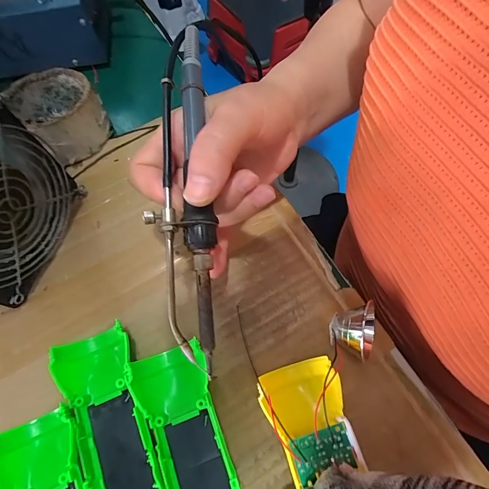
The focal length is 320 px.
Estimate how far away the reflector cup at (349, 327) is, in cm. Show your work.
Edge pixels: (363, 305), (363, 360)
Physical span across the line of sight ≈ 4.0 cm
Apparent span = 360 − 305 = 55 px
Distance = focal length × physical span ÷ apparent span = 320 × 4.0 ÷ 55 = 23.3 cm
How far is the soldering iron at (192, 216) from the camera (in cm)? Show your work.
Edge pixels: (174, 42), (208, 377)
Physical span across the line of sight ≈ 20.2 cm
Apparent span = √((208 − 174)² + (377 − 42)²) = 337 px
Distance = focal length × physical span ÷ apparent span = 320 × 20.2 ÷ 337 = 19.2 cm
